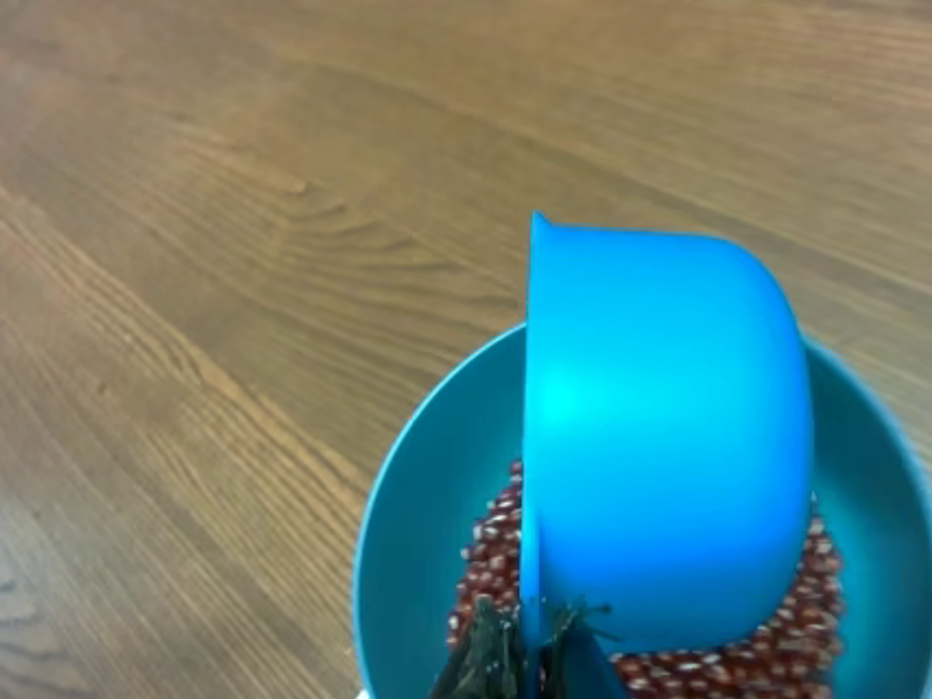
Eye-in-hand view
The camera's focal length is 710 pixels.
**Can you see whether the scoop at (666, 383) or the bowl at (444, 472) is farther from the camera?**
Farther: the bowl

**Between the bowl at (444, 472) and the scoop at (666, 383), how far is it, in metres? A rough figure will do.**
Roughly 0.16 m in a straight line.

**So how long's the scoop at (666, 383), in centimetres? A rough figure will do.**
Roughly 7 cm at its longest.

